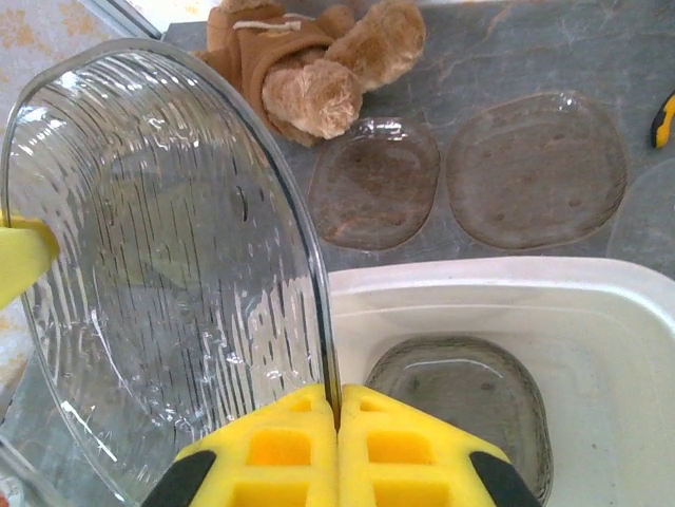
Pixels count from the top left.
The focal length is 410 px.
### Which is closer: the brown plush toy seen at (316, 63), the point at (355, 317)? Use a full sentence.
Of the brown plush toy seen at (316, 63) and the point at (355, 317), the shallower in depth is the point at (355, 317).

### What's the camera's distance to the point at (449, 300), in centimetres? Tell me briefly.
The point at (449, 300) sits 23.4 centimetres from the camera.

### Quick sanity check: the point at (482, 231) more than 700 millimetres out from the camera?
No.

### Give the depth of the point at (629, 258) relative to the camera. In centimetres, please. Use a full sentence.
From where the picture was taken, the point at (629, 258) is about 32.5 centimetres away.

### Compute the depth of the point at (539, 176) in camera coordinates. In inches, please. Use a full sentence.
In this image, the depth of the point at (539, 176) is roughly 14.6 inches.

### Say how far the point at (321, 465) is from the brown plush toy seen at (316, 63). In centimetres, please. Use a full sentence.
Measured in 3D, the distance from the point at (321, 465) to the brown plush toy seen at (316, 63) is 34.5 centimetres.

